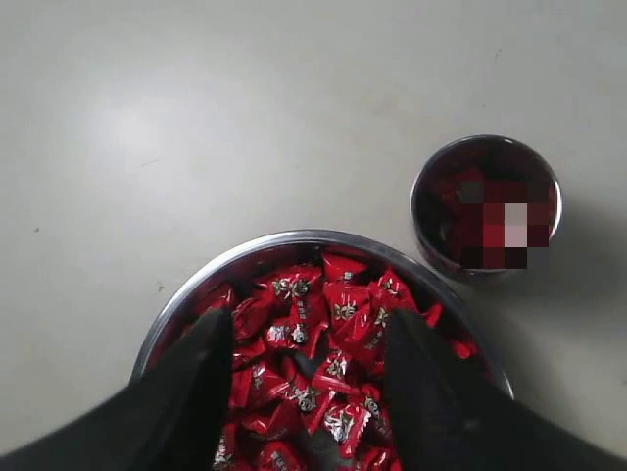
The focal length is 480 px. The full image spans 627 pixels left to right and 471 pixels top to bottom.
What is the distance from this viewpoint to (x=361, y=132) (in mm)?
332

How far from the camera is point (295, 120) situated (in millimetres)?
349

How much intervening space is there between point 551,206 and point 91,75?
1.213 feet

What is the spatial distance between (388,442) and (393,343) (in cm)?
20.0

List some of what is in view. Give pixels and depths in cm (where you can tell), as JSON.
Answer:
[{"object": "cup", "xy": [422, 230]}, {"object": "candies", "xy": [313, 392], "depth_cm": 29.2}, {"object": "bowl", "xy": [294, 238], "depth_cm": 29.4}]

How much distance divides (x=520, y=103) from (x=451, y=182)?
8.2 centimetres

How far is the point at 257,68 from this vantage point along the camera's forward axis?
0.37 metres

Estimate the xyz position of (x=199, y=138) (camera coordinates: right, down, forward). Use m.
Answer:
(-0.086, -0.058, 0.370)

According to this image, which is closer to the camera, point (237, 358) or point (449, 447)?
point (449, 447)

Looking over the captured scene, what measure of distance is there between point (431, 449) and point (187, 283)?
0.25 m

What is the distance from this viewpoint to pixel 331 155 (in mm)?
336

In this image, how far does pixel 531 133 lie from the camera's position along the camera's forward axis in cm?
30.0

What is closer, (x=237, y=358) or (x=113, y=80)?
(x=237, y=358)

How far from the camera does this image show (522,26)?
0.31 meters

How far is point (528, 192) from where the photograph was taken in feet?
0.78

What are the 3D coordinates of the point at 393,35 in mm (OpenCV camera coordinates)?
(57, -125, 339)

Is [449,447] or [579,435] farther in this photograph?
[579,435]

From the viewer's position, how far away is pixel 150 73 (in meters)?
0.40
